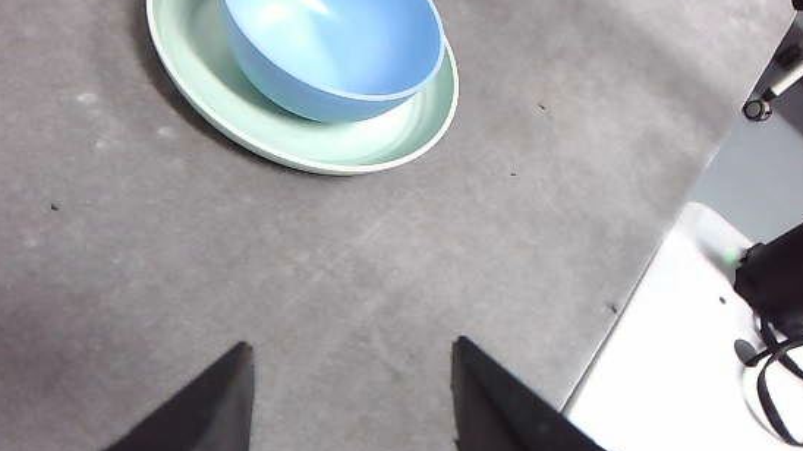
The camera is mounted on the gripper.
<question>Would a move to the left bring the gripper in line with the bowl @ [331, 15]? Answer yes or no.</question>
<answer>Yes.</answer>
<question>Could you work out how far sideways the hand must move to line up with the plate @ [191, 10]? Give it in inches.</question>
<answer>Left 4.0 in.</answer>
<question>Camera frame question: should the TCP go up or down to point at the bowl @ [331, 15]?</question>
<answer>Up.</answer>
<question>What is the depth gap between the gripper fingertips and the plate @ [191, 10], along the approach direction only? Give it in inches.</question>
<answer>12.6 in.</answer>
